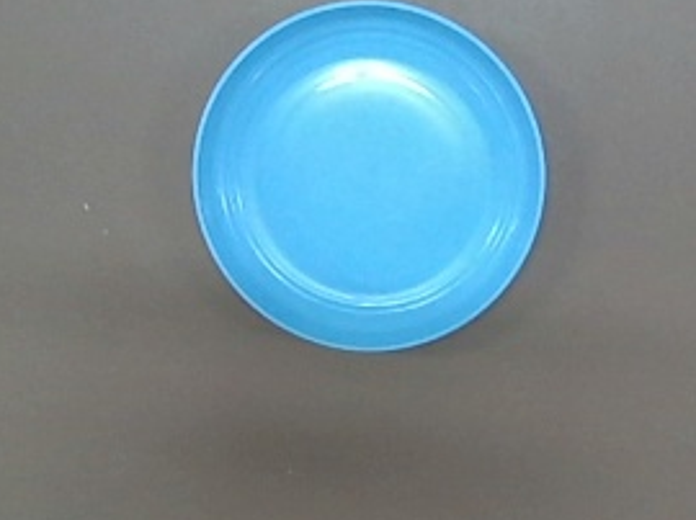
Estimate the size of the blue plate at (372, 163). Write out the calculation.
Actual span ≈ 19.7 cm
Edges: (194, 175), (545, 175)
Span in the image = 545 - 194 = 351 px
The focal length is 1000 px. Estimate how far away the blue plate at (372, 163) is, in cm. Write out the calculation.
Depth = focal length · actual span / span in the image = 1000 · 19.7 / 351 = 56.1 cm
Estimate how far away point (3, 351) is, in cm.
60.5
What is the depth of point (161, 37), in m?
0.569
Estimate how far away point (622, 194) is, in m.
0.584
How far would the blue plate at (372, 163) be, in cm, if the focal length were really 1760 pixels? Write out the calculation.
Depth = focal length · actual span / span in the image = 1760 · 19.7 / 351 = 98.8 cm
